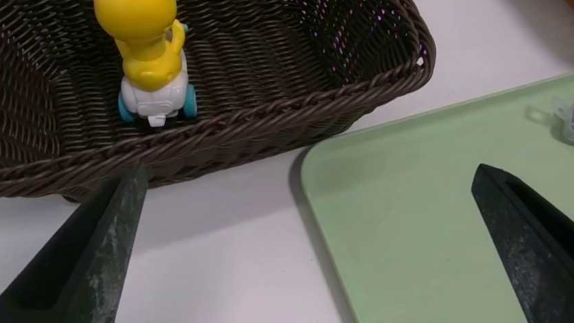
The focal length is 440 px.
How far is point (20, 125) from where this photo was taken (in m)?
0.303

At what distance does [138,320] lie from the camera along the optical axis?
28.5 centimetres

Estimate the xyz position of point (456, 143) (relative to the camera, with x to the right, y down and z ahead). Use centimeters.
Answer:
(13.8, -1.5, 36.4)

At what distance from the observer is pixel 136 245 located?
0.313 metres

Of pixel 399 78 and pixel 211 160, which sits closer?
pixel 399 78

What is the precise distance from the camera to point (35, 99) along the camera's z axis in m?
0.339

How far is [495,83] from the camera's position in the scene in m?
0.403

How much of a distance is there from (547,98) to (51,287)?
42.1cm

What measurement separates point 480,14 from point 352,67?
0.587 ft

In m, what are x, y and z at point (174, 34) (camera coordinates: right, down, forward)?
(-0.084, -0.093, 0.329)

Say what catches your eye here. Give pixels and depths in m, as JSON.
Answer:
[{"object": "yellow duck toy", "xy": [142, 44], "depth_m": 0.296}, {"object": "dark brown basket", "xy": [383, 77], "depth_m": 0.272}, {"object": "green tray", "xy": [452, 282], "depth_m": 0.303}]

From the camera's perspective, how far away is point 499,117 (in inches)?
14.90

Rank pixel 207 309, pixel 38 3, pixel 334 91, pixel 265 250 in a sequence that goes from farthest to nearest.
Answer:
pixel 38 3
pixel 265 250
pixel 207 309
pixel 334 91

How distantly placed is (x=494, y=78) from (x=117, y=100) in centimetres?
32.9

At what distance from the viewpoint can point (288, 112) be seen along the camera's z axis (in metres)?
0.257

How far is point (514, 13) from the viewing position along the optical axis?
1.484 feet

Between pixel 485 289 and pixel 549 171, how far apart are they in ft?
0.387
